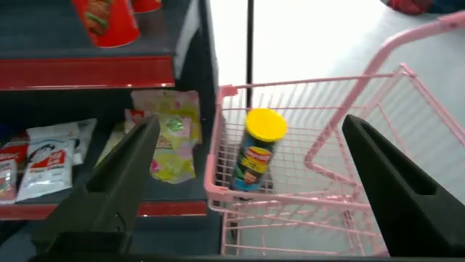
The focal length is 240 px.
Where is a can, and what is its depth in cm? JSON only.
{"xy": [265, 123], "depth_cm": 38.3}
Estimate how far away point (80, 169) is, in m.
0.698
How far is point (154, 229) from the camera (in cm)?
96.0
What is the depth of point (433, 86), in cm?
183.8
